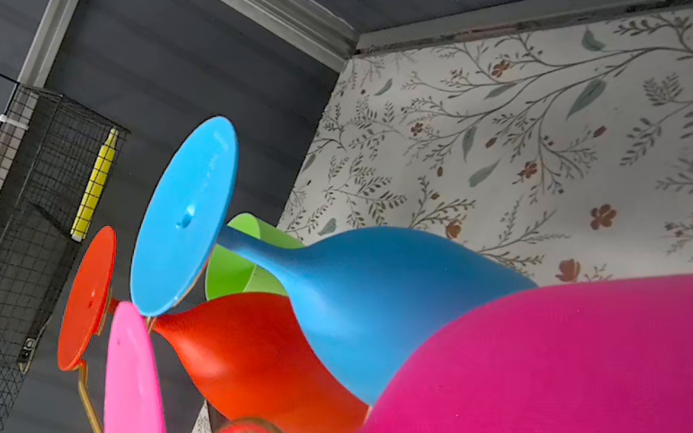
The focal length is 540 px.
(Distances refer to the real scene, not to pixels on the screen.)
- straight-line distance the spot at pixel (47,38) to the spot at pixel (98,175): 19.8 cm
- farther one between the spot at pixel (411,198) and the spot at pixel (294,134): the spot at pixel (294,134)
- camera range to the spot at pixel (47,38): 57.2 cm
